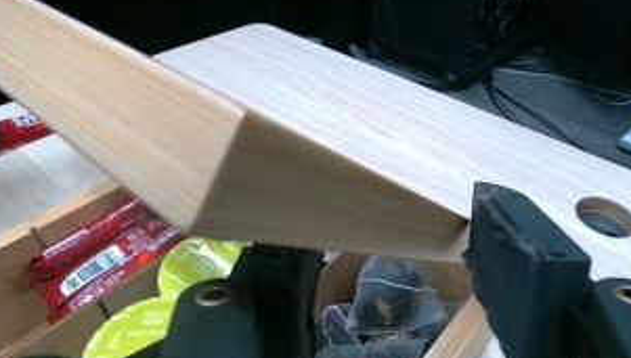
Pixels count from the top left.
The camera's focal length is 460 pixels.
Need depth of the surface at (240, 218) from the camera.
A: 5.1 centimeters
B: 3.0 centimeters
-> A
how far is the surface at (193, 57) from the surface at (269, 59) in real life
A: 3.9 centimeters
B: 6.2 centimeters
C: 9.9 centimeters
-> C
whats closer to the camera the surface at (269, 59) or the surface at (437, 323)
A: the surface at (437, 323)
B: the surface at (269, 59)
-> A
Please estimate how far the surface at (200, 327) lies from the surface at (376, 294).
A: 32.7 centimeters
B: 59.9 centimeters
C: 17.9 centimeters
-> C
